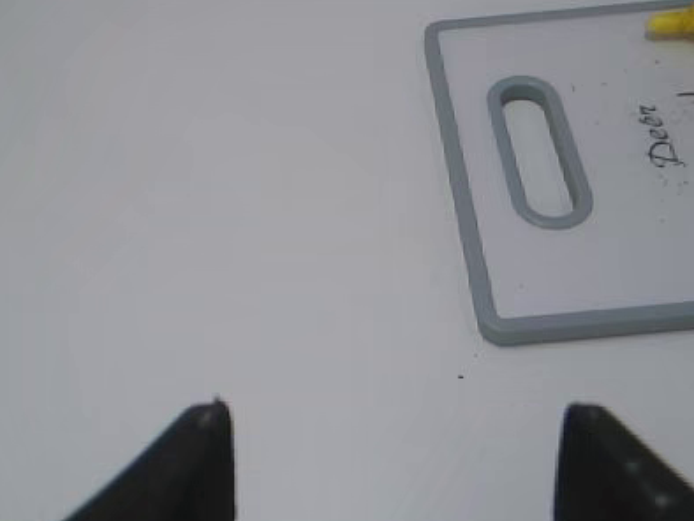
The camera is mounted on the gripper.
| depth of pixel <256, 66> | 20.4 inches |
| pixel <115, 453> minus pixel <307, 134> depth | -4.3 inches |
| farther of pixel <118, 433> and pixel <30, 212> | pixel <30, 212> |
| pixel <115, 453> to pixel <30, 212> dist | 6.0 inches |
